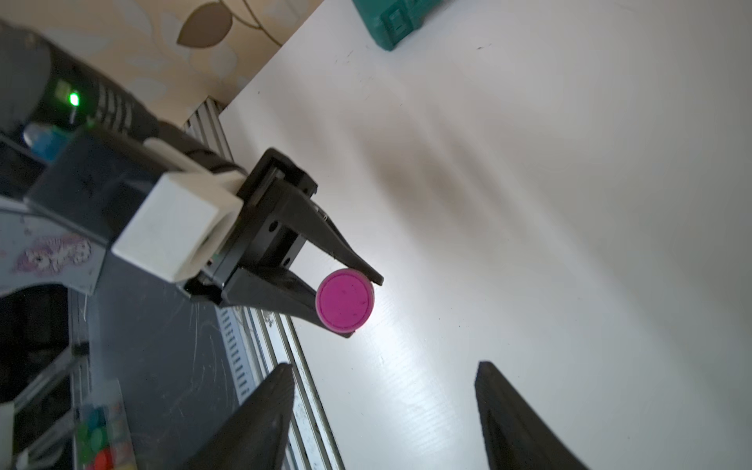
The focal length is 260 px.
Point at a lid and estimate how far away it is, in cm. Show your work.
Position in the image: (345, 300)
Edges: (323, 322), (367, 278)
Span in pixels = sqrt((367 - 323)^2 + (322 - 278)^2) = 62 px
True span ≈ 3.6 cm
Distance from the camera = focal length * true span / span in pixels = 260 * 3.6 / 62 = 15.1 cm
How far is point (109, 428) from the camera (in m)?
0.469
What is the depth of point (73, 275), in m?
0.574
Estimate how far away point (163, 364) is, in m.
0.471
